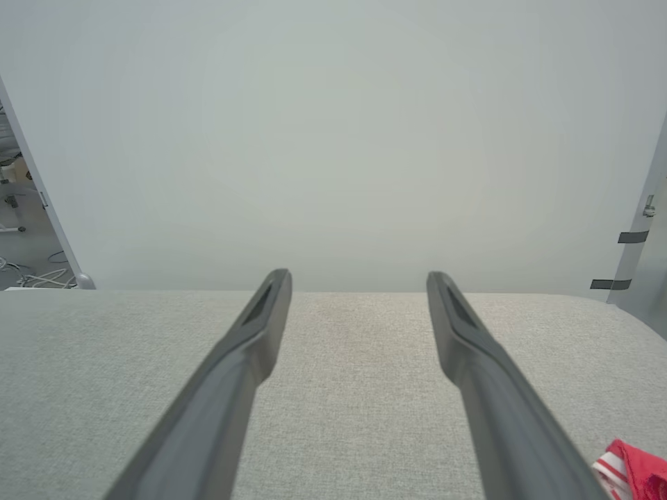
Quick one: depth of the spot at (498, 273), in cm? Roughly is fine. Format: JSON
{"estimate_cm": 63}

How far is the spot at (579, 32) from where the picture was taken, in cm? Roughly is fine. Format: JSON
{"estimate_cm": 45}

Compute the depth of the spot at (34, 330) in camera coordinates. (in cm) Roughly is fine. Format: JSON
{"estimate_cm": 44}

I want to know how far the spot at (149, 133) is from the camera. (in cm) Roughly is fine. Format: JSON
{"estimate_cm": 66}

If I'm looking through this camera, how far away is the spot at (153, 155), in cm? Roughly is fine. Format: JSON
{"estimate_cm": 68}

Estimate how far from the lens the spot at (638, 457) is. (in cm) Roughly is fine. Format: JSON
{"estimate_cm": 21}

What is the direct line distance between the spot at (153, 155) and the spot at (579, 32), in cm? Roughly is fine. Format: JSON
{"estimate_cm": 74}

